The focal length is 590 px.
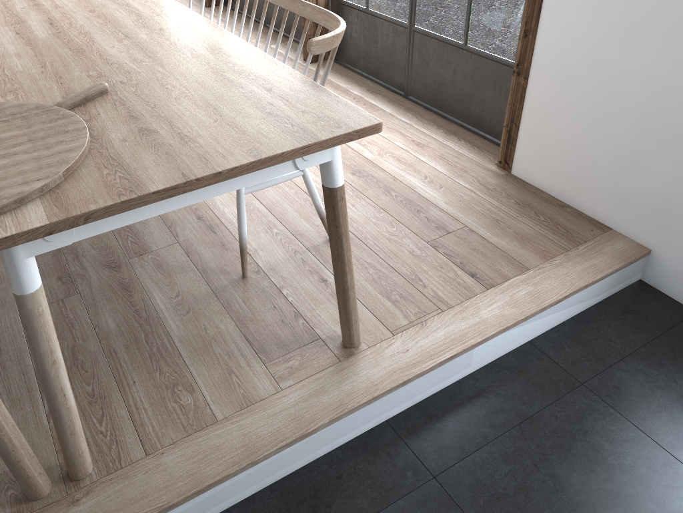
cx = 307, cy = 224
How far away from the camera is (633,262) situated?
2.13 metres

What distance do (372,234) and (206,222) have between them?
2.23 ft

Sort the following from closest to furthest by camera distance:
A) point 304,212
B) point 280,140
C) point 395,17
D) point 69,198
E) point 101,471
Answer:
point 69,198 < point 280,140 < point 101,471 < point 304,212 < point 395,17

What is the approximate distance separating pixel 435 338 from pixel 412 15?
193cm

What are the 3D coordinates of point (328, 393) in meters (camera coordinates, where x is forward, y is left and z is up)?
(1.68, -0.06, -0.48)

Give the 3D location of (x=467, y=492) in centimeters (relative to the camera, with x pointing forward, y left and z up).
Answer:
(157, -43, -71)

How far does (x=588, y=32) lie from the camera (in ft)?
6.92

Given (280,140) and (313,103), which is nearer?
(280,140)

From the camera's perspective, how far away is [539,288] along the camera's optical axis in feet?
6.60

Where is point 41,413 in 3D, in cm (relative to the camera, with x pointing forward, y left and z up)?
(166, 75, -53)

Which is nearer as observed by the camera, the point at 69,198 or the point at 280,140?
the point at 69,198

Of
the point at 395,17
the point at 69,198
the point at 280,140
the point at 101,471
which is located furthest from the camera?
the point at 395,17

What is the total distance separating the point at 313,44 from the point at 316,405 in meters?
1.04

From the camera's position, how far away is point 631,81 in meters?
2.03

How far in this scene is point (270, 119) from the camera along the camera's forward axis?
1.43 metres

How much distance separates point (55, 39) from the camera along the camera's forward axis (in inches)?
80.4

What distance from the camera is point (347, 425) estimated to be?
1.67m

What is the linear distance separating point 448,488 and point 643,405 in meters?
0.68

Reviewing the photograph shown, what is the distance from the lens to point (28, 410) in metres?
1.67

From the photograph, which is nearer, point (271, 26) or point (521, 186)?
point (271, 26)

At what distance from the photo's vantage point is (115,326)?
1.93m

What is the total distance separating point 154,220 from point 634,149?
185cm

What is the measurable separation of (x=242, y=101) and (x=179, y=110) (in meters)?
0.16
